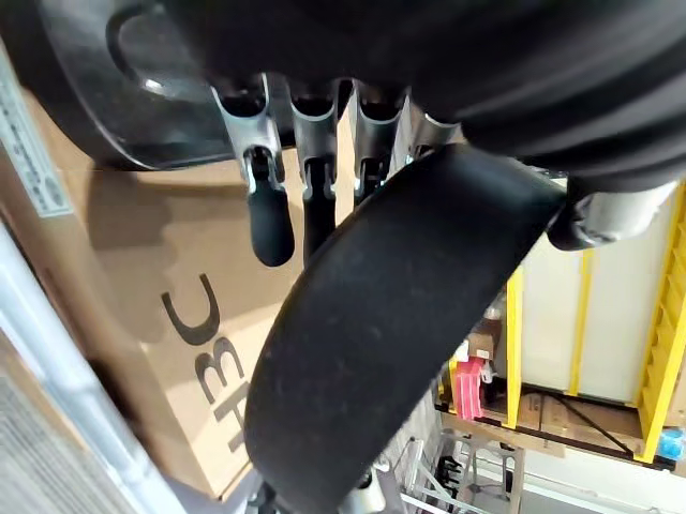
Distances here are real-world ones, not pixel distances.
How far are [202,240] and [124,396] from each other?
0.140 m

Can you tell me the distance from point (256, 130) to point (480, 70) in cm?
7.3

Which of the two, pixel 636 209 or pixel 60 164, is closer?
pixel 636 209

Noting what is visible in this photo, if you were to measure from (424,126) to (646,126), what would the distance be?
0.070 m

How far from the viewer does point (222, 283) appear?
0.285 meters

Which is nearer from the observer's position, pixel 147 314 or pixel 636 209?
pixel 636 209

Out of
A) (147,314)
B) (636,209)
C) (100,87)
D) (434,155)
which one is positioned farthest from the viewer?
(147,314)

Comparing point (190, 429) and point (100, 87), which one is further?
point (190, 429)

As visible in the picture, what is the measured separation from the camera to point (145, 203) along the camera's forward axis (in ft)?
0.749

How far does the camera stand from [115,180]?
0.213 meters

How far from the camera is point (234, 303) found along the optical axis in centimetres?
29.6

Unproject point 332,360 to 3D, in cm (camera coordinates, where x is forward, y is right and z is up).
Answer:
(10.6, -0.5, -2.7)

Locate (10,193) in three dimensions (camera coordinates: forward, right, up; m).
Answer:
(0.205, -0.212, 0.052)

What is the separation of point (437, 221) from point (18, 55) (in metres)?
0.227

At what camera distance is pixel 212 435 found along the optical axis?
28.4 centimetres

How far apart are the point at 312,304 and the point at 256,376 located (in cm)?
3.7

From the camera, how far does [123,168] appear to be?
0.690ft

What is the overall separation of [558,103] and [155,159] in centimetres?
22.3

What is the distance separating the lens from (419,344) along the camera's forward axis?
98 millimetres

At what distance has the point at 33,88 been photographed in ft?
0.571

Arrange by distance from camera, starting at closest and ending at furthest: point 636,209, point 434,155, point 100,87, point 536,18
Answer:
point 536,18
point 636,209
point 434,155
point 100,87

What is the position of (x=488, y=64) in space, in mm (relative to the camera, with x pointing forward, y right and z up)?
(61, 25, 39)

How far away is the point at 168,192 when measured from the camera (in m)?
0.241
